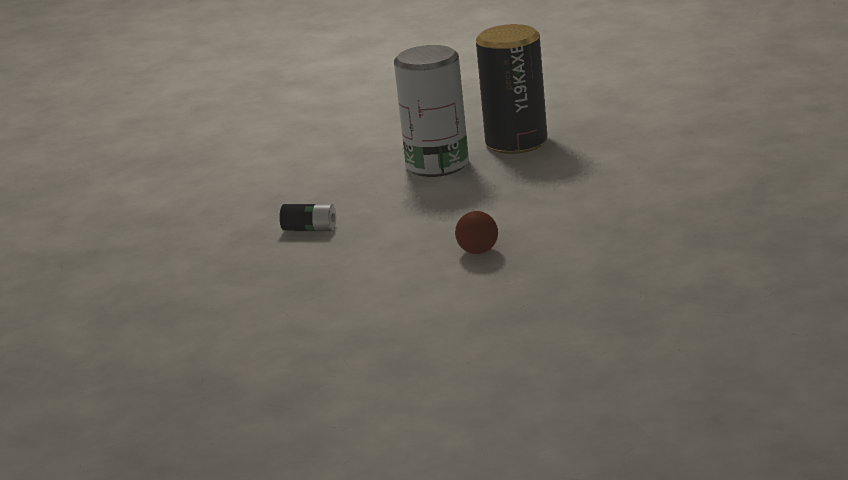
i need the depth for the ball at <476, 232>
Maybe 1.62 m.
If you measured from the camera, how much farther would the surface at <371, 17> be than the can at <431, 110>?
Around 0.54 m, I think.
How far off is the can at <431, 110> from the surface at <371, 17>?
That's roughly 0.57 m.
